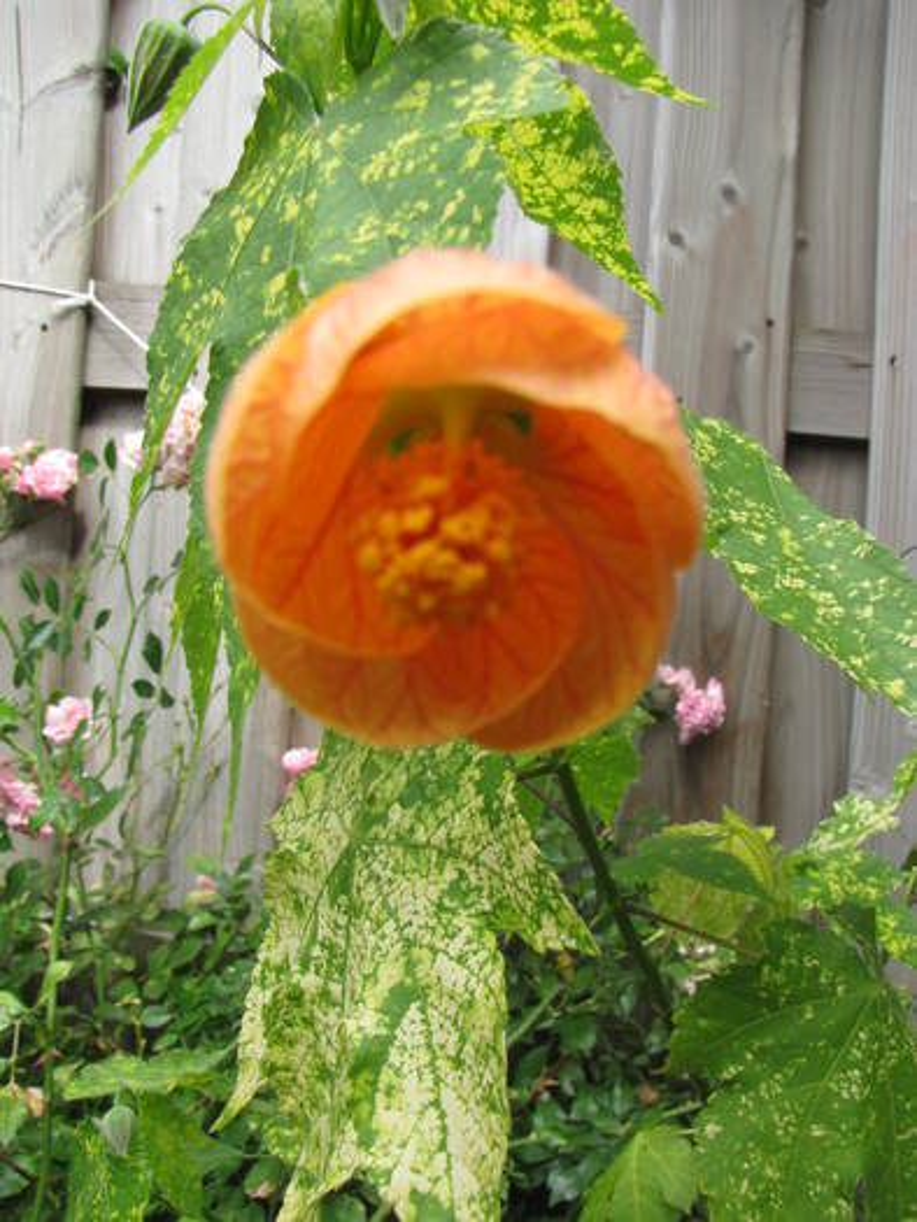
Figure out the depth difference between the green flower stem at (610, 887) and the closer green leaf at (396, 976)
Approximately 84 millimeters.
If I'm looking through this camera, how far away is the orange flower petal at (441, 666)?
Approximately 234 millimeters.
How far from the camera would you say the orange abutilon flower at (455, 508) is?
Approximately 230 millimeters.
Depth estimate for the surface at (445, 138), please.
Approximately 238 millimeters.
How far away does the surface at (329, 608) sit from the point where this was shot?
Approximately 231 millimeters.
